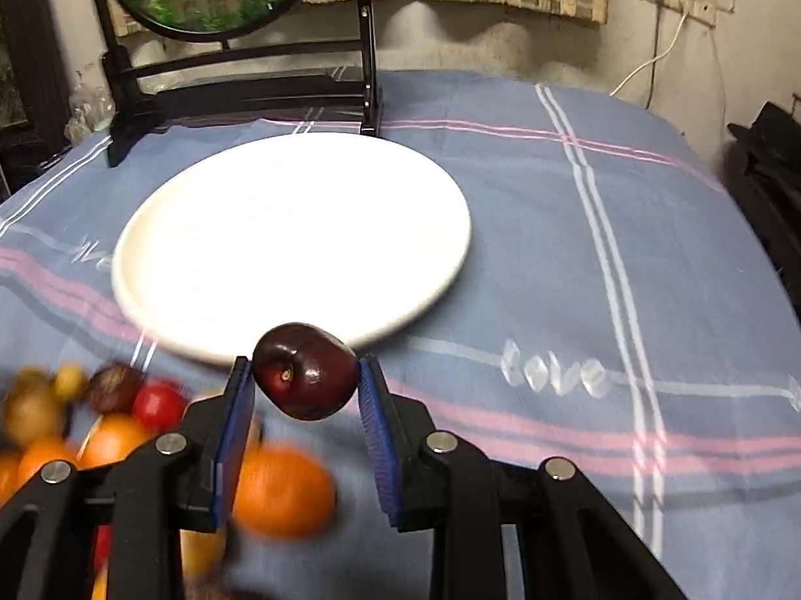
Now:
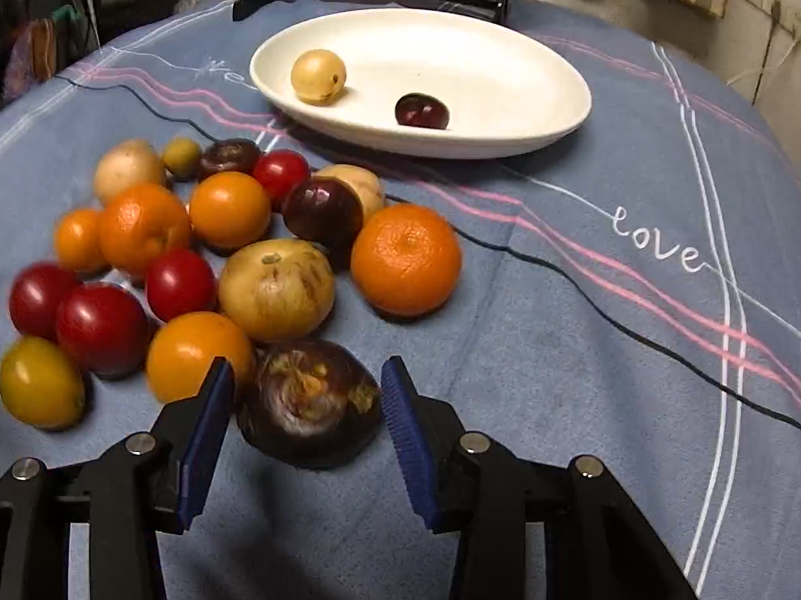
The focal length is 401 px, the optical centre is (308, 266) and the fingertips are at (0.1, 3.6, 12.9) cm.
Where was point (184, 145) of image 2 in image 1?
[71, 372]
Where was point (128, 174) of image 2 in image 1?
[30, 419]
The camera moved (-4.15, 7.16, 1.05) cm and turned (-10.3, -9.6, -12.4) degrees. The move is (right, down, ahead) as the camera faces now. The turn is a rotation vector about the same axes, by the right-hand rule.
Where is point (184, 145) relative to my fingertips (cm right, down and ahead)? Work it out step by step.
Same point in image 1: (71, 372)
Lens distortion: too large to triangulate
Estimated depth: about 22.8 cm
Right of the camera: about -7.5 cm
Down from the camera: about -7.4 cm
From the fingertips = (right, down, depth) - fingertips = (-7.5, -7.4, 22.8) - (0.1, 3.6, 12.9) = (-7.6, -11.0, 9.9) cm
Between the fingers? no
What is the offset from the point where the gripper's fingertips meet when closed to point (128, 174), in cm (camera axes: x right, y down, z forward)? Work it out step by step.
Same point in image 1: (30, 419)
Lens distortion: too large to triangulate
Estimated depth: about 20.4 cm
Right of the camera: about -10.1 cm
Down from the camera: about -5.2 cm
From the fingertips = (right, down, depth) - fingertips = (-10.1, -5.2, 20.4) - (0.1, 3.6, 12.9) = (-10.2, -8.8, 7.5) cm
Between the fingers? no
